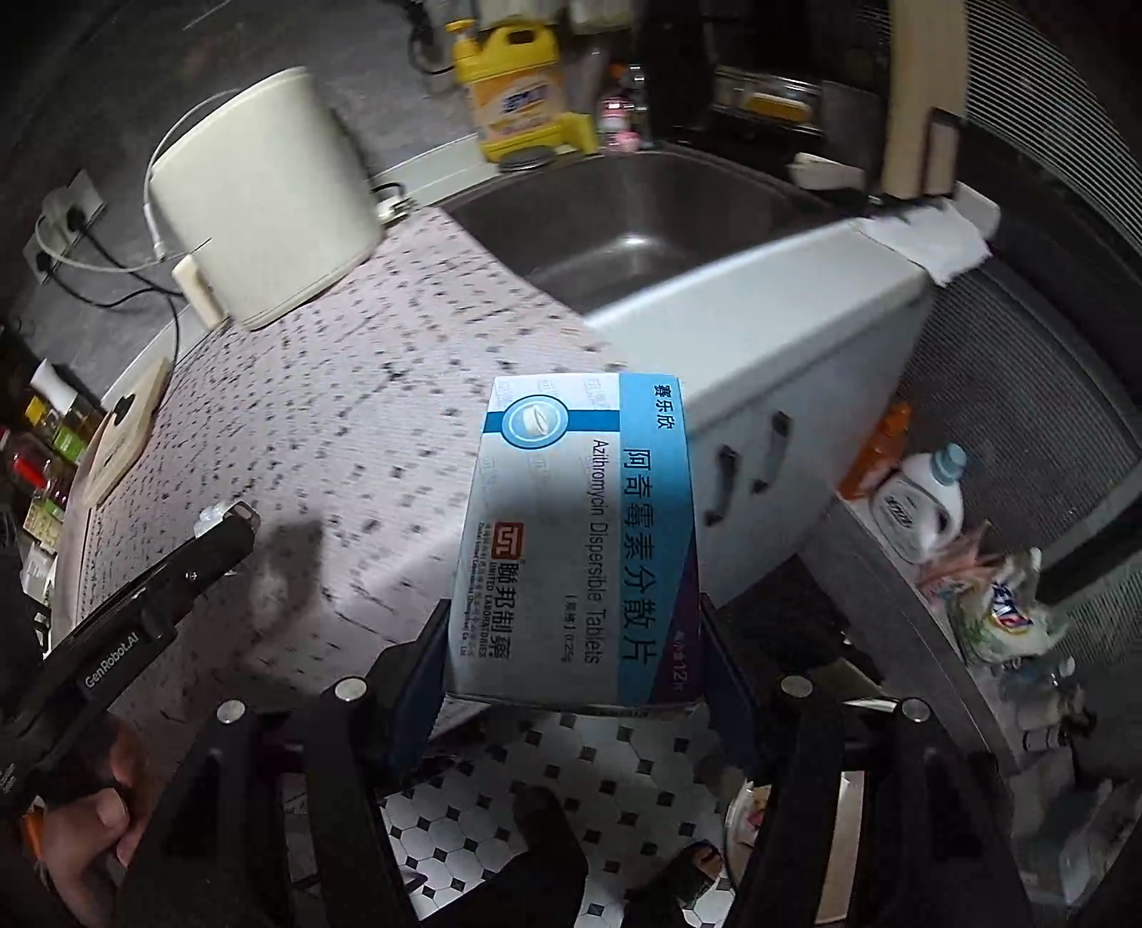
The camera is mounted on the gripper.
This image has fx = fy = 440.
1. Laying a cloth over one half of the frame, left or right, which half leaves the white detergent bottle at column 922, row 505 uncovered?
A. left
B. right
A
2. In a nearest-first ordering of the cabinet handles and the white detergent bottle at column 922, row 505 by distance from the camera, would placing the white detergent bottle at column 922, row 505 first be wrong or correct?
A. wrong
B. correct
A
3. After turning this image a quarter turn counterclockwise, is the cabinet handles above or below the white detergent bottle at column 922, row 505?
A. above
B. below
B
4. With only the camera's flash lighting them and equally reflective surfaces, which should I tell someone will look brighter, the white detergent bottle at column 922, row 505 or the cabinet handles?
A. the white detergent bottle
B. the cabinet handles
B
